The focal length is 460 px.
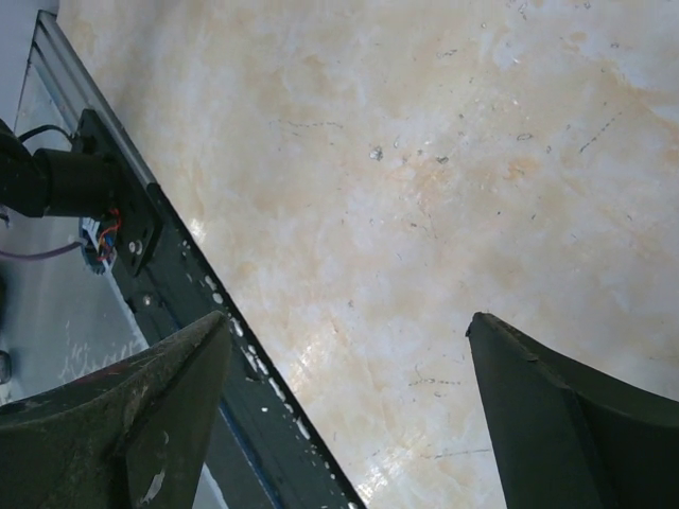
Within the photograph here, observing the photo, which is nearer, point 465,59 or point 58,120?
point 465,59

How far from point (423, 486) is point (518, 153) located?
0.184 meters

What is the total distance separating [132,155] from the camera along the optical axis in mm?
455

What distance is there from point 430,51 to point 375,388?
0.625ft

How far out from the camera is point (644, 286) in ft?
0.579

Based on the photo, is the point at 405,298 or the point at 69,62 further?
the point at 69,62

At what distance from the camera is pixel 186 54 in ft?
1.280

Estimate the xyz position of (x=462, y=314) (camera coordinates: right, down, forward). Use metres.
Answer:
(0.063, 0.031, 0.231)

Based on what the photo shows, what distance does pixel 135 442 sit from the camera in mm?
87

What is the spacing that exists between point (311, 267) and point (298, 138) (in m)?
0.086

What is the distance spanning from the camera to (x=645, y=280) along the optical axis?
176 mm

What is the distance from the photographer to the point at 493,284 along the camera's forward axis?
0.219 m

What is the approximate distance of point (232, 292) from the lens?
35.9 centimetres

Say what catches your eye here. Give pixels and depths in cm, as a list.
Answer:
- bare table (509,159): 21.2 cm

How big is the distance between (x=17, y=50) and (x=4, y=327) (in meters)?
0.412

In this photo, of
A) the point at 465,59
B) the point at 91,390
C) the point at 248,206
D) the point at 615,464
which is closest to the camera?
the point at 615,464

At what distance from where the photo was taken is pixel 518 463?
0.345 feet

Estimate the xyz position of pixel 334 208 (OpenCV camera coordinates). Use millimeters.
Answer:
(-3, -29, 285)
